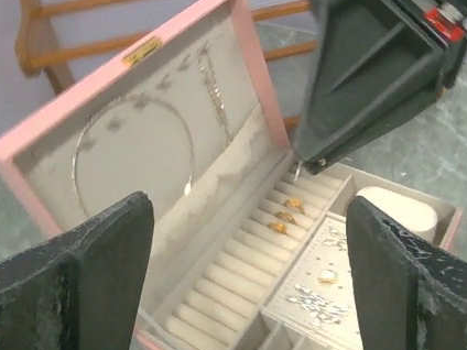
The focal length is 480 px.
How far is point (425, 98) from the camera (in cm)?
25.5
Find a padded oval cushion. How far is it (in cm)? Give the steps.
Position in the image: (410, 211)
Edges: (366, 186), (435, 227)
Apparent size = √((435 − 366)² + (227 − 186)²) = 80 px
Real size ≈ 6.9 cm
Depth = focal length × real size ÷ apparent size = 480 × 6.9 ÷ 80 = 41.4 cm
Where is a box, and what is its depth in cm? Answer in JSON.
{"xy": [166, 128], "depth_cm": 37.3}
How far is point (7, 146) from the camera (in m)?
0.266
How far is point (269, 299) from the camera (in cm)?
36.8
